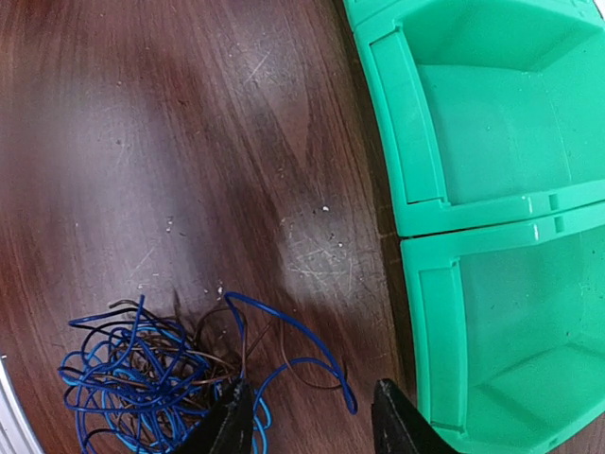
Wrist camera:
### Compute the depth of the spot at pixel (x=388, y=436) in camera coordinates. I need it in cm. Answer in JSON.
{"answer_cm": 7.6}

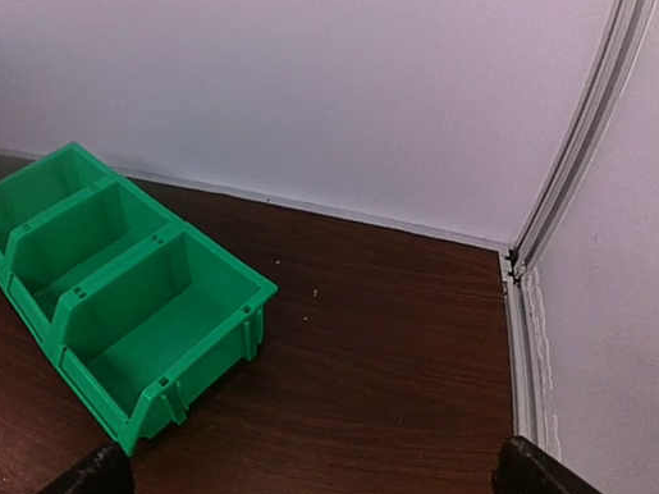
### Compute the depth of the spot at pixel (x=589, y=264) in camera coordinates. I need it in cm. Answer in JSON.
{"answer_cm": 39.4}

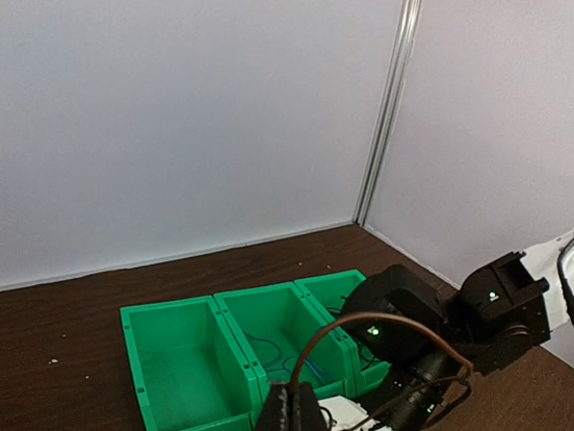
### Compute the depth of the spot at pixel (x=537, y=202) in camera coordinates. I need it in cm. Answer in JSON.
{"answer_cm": 58.7}

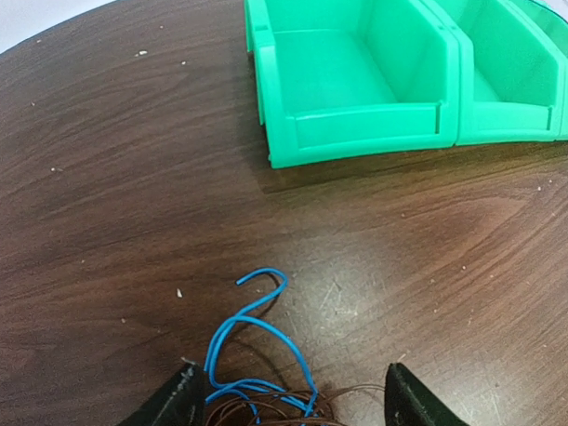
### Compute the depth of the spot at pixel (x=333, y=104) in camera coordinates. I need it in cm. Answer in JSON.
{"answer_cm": 22.4}

